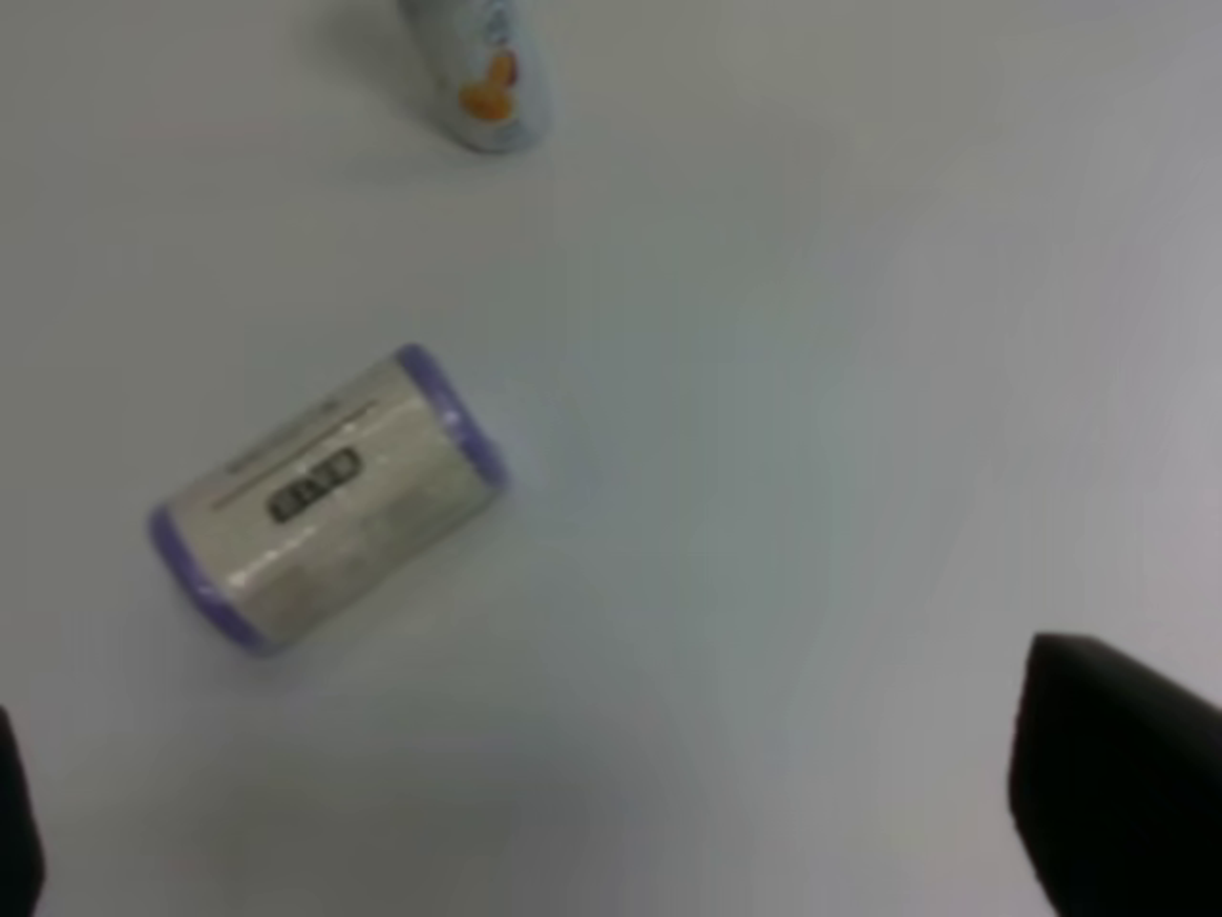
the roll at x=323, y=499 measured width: 0.066 m
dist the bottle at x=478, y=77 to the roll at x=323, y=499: 0.203 m
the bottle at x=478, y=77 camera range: 0.495 m
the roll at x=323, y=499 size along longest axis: 0.114 m
